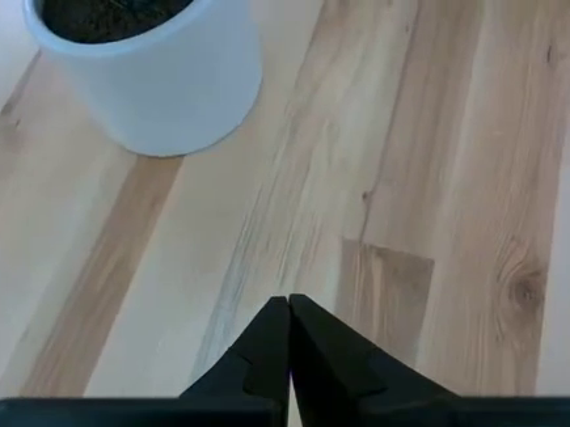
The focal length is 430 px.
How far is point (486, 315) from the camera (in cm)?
17.1
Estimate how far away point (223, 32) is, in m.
0.180
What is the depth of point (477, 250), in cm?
18.1
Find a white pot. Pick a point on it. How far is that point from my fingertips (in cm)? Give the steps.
Where the fingertips would meet: pixel (286, 314), depth ≈ 11.0 cm
White pot: pixel (168, 83), depth ≈ 18.1 cm
Forward = object depth - fingertip depth = 18.1 - 11.0 = 7.1 cm
Right of the fingertips ≈ -4.3 cm
Down from the fingertips ≈ -8.6 cm
Distance = √(forward² + right² + down²) = √(7.1² + (-4.3)² + (-8.6)²) = 12.0 cm
